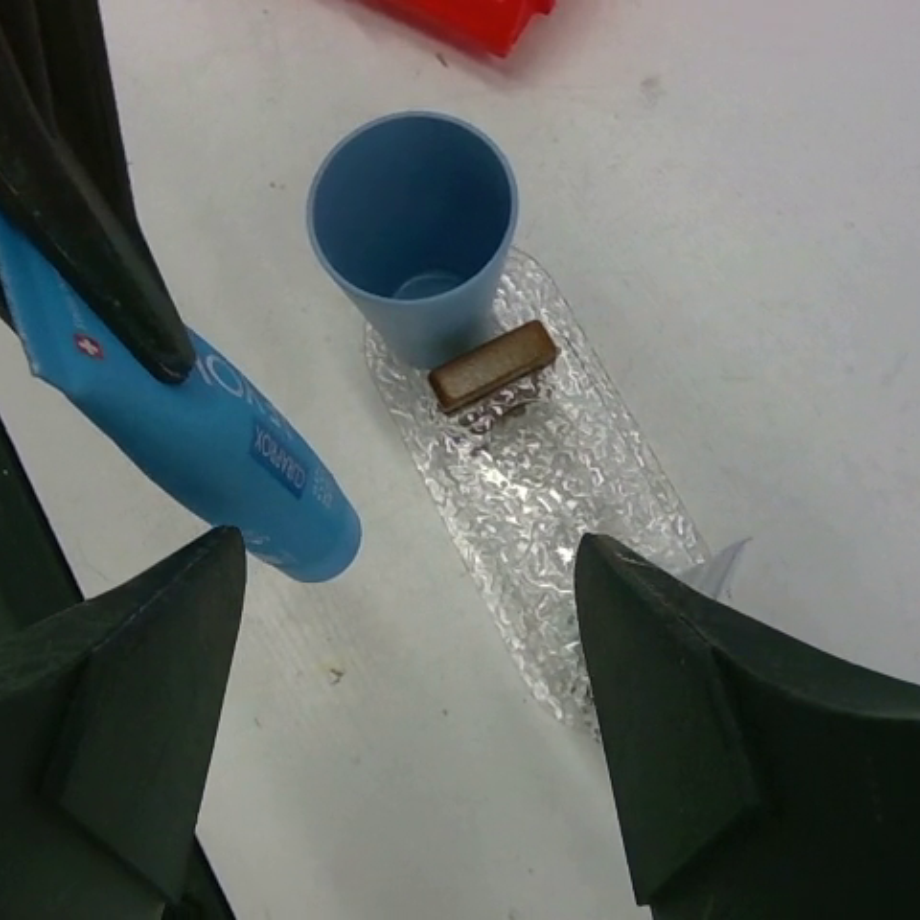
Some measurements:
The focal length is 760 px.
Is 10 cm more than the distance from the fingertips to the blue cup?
no
